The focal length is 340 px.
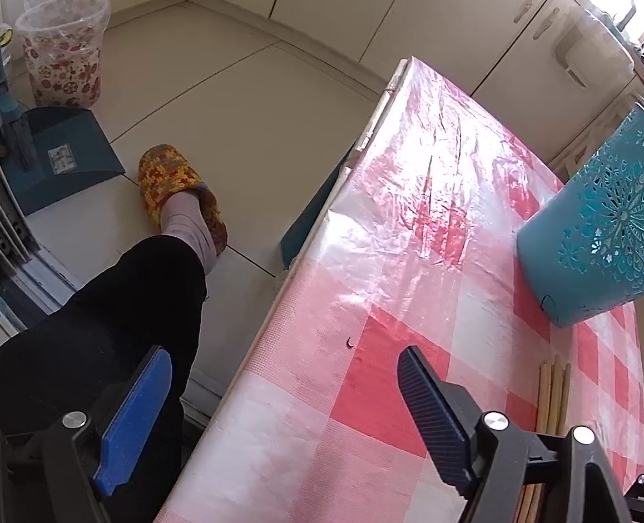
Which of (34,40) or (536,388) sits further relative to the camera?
(34,40)

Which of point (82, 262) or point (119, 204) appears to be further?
point (119, 204)

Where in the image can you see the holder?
(619,232)

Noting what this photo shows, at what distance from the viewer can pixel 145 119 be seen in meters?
0.68

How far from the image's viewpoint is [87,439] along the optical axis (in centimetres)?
5.8

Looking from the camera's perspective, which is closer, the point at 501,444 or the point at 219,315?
the point at 501,444

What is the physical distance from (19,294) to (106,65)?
2.288 ft

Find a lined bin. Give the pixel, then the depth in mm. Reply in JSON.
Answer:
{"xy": [63, 49], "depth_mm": 428}

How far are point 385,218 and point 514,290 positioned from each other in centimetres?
11.8

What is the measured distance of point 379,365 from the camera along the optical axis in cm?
14.4

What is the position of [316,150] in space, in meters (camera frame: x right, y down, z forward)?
(-0.010, -0.285, 0.852)

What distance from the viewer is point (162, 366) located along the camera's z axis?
0.331 feet

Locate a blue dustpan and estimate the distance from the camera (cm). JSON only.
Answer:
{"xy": [63, 160], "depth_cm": 53.1}

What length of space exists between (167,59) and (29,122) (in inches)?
18.25

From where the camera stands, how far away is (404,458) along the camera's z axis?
0.13m

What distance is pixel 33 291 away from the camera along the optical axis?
422 millimetres

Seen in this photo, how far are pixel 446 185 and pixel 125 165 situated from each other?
63.5 centimetres

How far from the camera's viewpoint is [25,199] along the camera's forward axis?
1.407 ft

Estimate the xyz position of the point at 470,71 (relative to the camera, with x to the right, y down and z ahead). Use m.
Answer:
(0.487, -0.589, 0.889)

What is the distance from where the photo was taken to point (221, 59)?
89.0cm
